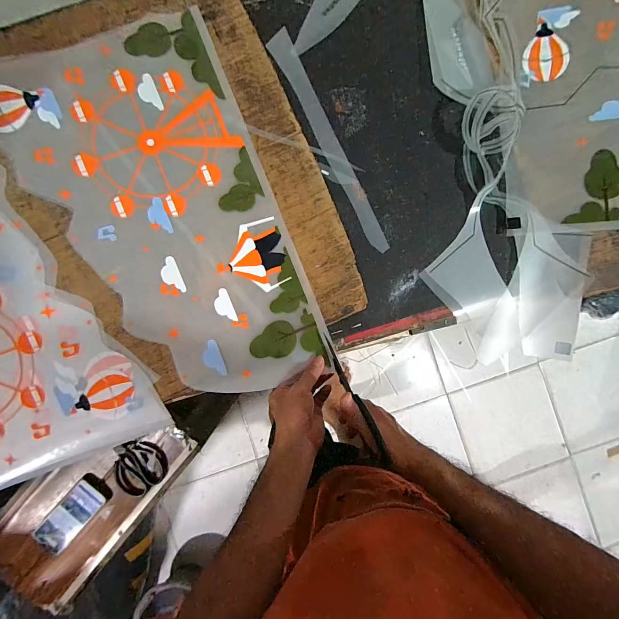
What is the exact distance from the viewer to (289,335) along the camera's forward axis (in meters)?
0.48

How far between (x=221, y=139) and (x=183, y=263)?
20.3cm

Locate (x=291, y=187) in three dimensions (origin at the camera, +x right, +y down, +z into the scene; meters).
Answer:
(-0.028, -0.194, 0.499)

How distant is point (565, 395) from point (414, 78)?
4.547 feet

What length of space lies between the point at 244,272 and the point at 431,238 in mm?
306

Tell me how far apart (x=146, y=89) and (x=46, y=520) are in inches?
33.79

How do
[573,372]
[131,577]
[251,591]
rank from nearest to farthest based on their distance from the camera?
[251,591]
[131,577]
[573,372]

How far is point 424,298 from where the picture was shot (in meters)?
0.51

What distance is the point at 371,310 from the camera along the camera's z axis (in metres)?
0.51

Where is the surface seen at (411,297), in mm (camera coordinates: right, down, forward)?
(165, -19, 508)

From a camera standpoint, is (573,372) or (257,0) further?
(573,372)

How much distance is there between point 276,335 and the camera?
0.48 m

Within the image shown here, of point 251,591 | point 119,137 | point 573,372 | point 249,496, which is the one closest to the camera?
point 251,591

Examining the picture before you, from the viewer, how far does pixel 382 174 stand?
507 mm

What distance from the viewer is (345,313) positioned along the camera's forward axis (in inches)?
19.65

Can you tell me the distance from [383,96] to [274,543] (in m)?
0.64

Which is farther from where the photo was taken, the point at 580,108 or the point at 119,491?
the point at 119,491

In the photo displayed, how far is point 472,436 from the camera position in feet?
4.14

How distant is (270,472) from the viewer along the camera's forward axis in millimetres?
365

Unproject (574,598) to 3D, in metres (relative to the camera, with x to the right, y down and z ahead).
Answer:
(0.231, 0.252, 0.274)

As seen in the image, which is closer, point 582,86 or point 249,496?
point 249,496

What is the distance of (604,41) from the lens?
18.94 inches

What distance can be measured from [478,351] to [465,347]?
0.177ft
